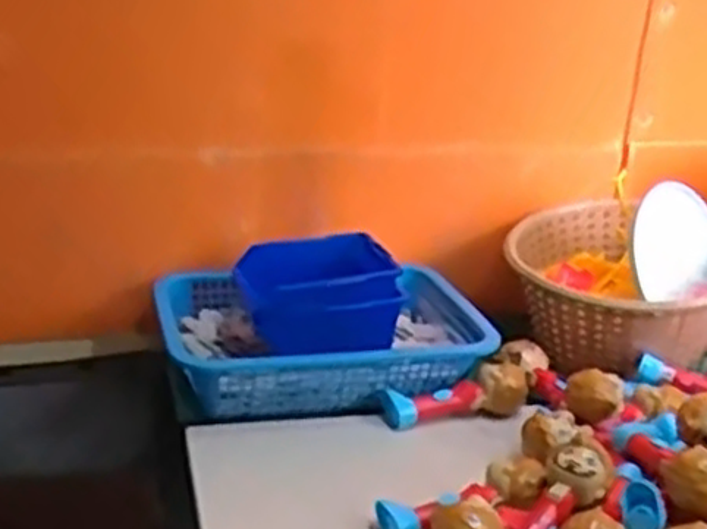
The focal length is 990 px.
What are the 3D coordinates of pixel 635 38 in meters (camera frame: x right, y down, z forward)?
(0.290, -0.232, 1.031)

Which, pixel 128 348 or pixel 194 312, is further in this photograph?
pixel 128 348

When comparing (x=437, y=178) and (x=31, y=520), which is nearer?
(x=437, y=178)

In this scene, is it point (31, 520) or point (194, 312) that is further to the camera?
point (31, 520)

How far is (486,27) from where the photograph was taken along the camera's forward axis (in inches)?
39.56

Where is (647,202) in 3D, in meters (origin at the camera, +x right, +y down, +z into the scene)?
(0.268, -0.056, 0.912)

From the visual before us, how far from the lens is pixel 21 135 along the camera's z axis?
0.886m

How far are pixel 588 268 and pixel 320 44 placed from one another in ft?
1.139

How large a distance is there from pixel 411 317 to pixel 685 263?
266 mm

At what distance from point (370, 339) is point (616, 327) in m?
0.221

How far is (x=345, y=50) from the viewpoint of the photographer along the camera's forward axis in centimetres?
96.3

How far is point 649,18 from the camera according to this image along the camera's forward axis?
40.42 inches

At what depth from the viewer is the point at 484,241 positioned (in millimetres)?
1058

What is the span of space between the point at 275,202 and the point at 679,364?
1.375 feet

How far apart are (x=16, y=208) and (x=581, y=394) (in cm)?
53.8

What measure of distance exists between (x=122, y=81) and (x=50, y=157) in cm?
9.7

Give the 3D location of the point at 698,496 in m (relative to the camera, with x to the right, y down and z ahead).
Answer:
(0.228, 0.153, 0.654)

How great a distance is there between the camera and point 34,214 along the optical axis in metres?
0.928

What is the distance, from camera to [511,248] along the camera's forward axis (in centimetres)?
99.4

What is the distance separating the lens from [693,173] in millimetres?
1079

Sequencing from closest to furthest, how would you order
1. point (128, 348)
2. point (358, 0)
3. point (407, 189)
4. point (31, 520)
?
point (358, 0) < point (407, 189) < point (31, 520) < point (128, 348)

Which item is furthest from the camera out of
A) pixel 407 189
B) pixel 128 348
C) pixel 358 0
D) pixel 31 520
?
pixel 128 348

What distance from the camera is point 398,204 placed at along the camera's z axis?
1057 mm
